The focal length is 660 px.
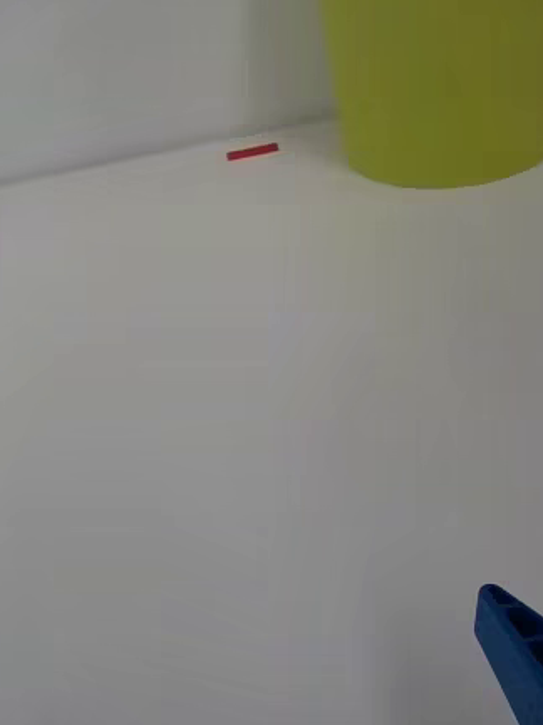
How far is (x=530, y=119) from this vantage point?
1.523 ft

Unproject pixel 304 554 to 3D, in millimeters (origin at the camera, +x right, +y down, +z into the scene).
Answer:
(13, 76, 257)

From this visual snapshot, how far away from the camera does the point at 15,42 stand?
0.561 metres

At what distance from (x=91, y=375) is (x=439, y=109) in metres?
0.284

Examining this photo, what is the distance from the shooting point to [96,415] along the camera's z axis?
13.68 inches

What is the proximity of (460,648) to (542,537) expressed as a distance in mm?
58

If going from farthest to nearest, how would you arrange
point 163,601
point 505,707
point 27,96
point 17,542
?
point 27,96 > point 17,542 > point 163,601 > point 505,707

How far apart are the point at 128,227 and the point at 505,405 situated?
32.9 cm

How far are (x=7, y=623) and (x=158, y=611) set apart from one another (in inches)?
2.46

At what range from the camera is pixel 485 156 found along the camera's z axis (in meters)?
0.472

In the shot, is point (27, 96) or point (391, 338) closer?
point (391, 338)

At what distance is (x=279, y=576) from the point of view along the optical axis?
0.822 ft

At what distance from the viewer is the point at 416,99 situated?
450mm

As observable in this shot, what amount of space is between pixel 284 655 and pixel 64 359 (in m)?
0.238

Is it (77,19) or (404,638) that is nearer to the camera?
(404,638)

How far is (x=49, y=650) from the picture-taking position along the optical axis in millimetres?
237

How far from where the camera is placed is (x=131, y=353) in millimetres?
389

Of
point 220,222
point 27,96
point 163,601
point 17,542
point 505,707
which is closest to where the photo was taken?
point 505,707

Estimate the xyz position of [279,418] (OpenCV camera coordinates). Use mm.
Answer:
(4, 28, 323)

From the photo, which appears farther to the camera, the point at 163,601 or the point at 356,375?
the point at 356,375

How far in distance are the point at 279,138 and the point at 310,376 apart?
34.1cm

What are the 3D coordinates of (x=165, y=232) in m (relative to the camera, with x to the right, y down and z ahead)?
(-0.081, -0.097, 0.505)

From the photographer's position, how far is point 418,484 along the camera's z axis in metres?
0.279
